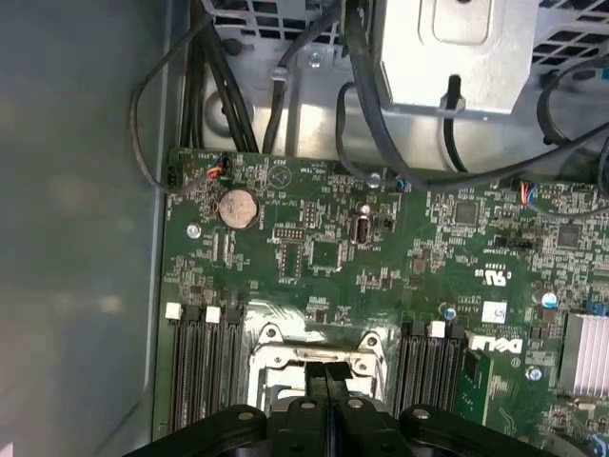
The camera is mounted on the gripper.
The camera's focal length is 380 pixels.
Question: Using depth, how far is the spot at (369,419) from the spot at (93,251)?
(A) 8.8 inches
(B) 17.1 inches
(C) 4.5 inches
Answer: (C) 4.5 inches

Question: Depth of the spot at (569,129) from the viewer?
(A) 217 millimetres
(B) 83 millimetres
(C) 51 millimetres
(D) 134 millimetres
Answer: (A) 217 millimetres

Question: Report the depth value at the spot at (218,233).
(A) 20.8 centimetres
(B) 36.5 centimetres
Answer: (A) 20.8 centimetres

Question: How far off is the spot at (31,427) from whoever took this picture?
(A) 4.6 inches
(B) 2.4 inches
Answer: (A) 4.6 inches

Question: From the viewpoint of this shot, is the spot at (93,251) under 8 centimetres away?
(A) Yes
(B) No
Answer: (B) No

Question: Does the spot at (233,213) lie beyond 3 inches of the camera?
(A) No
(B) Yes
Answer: (B) Yes

